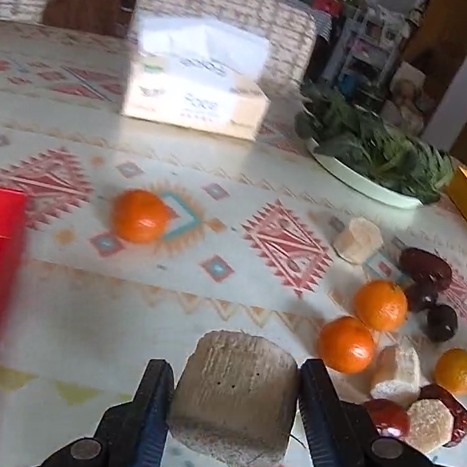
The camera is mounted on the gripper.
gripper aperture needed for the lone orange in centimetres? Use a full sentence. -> The real-world width of the lone orange is close to 3.6 cm.
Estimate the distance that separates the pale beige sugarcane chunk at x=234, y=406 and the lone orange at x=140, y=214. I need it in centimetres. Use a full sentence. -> Taking depth into account, the pale beige sugarcane chunk and the lone orange are 15.9 cm apart.
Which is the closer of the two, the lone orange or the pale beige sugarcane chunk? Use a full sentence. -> Comparing how far the lone orange and the pale beige sugarcane chunk are from the camera, the nearer is the pale beige sugarcane chunk.
